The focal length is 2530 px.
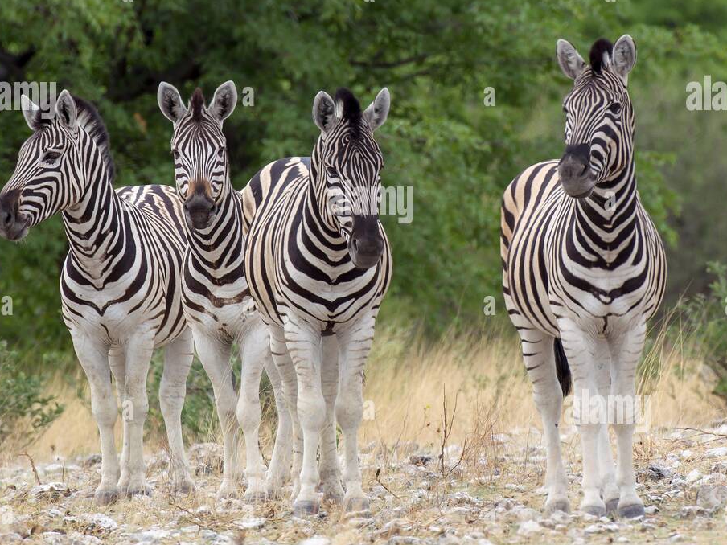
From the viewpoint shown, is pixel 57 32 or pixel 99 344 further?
pixel 57 32

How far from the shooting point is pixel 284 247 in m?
14.5

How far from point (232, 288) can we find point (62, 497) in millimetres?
1903

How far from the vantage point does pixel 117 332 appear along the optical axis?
1585 cm

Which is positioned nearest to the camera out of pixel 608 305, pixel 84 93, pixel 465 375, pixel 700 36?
pixel 608 305

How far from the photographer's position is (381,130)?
27919mm

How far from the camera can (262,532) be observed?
1392 centimetres

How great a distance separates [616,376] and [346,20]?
17.3 metres

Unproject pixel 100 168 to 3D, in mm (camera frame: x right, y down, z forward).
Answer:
(-1649, -652, 15856)

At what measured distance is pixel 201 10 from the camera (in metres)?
29.6

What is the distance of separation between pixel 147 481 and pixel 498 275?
50.0 ft

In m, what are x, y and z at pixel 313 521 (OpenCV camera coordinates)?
(-0.28, 1.39, 14.12)

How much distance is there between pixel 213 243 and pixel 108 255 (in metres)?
0.68

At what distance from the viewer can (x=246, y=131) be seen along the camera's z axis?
29578 millimetres

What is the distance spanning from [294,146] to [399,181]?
1.29 m

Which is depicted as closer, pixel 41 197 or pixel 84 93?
pixel 41 197

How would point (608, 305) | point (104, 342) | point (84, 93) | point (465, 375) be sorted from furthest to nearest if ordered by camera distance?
point (84, 93) > point (465, 375) > point (104, 342) > point (608, 305)

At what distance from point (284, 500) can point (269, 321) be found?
122 cm

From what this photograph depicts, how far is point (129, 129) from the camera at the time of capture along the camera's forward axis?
29.6 meters

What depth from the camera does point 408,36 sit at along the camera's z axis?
105 feet

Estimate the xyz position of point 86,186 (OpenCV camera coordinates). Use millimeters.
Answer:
(-1709, -528, 15616)

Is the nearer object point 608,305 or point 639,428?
point 608,305

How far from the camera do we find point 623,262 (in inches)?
537
